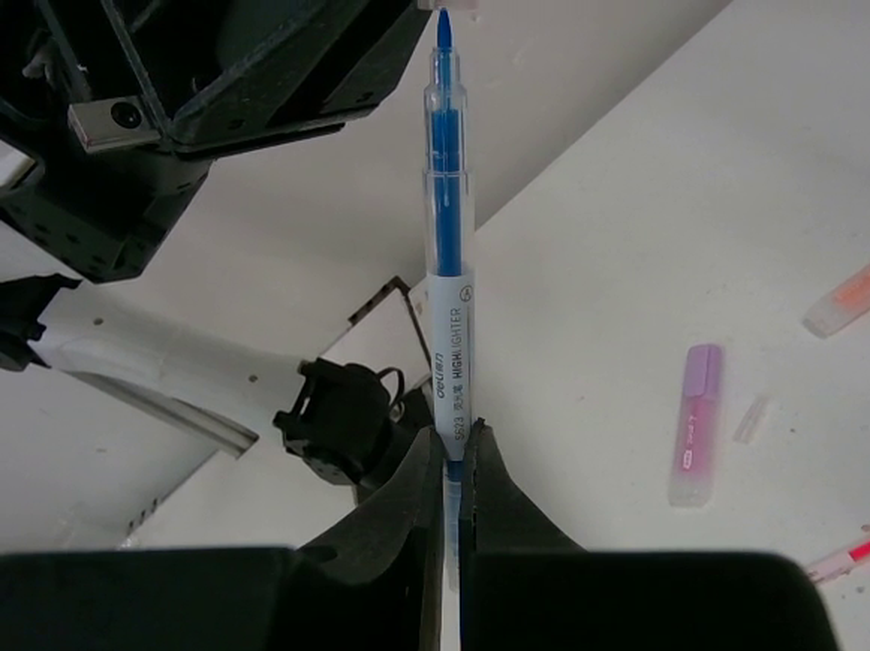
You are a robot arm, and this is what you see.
Input: From this photo, how wide is the purple highlighter?
Output: Best guess: 23 mm.
Input: How far away from the viewer does the purple highlighter sit?
Output: 375 mm from the camera.
